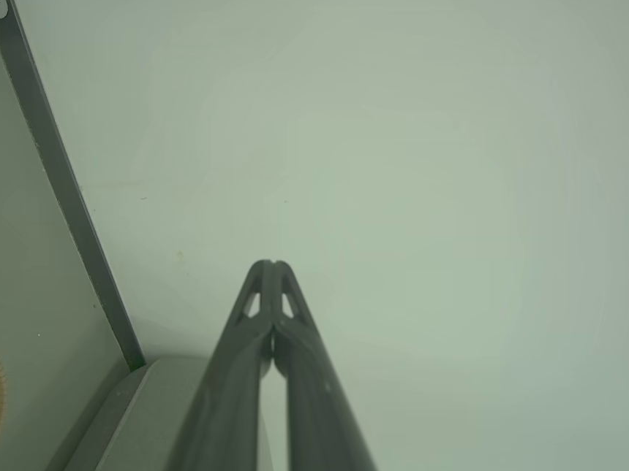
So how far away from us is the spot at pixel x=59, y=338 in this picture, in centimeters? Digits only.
59.6
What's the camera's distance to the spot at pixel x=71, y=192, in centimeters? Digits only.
61.7
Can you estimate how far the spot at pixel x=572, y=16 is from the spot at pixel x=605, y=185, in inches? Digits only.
9.8
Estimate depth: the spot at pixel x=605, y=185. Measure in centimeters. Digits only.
58.6
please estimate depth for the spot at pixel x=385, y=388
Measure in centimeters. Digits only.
79.9
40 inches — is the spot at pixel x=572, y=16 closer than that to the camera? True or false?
True.
